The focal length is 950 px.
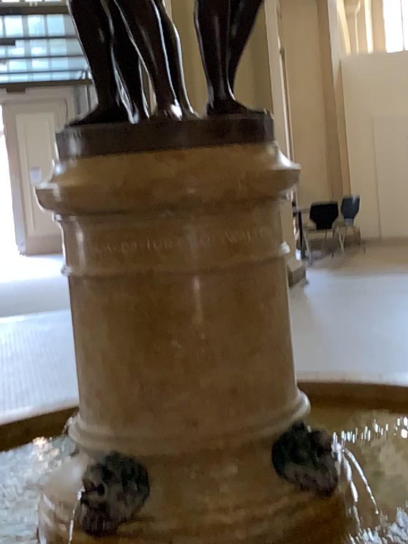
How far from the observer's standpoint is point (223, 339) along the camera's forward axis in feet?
5.85

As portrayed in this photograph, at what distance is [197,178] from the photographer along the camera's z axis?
67.1 inches

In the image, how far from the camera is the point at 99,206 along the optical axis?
173 cm

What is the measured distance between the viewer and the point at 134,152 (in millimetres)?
1693

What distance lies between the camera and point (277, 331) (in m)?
1.89

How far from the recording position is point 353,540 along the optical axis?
1.91m

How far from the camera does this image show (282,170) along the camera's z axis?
6.09 ft

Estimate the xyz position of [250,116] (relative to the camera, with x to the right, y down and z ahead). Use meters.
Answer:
(0.09, -0.30, 1.84)

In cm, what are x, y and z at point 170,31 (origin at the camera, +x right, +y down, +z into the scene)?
(-6, -46, 180)

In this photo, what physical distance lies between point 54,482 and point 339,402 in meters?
0.96

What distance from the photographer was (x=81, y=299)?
5.97 ft

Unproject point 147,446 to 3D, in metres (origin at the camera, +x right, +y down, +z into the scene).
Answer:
(-0.10, 0.32, 1.80)

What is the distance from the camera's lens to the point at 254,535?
67.9 inches
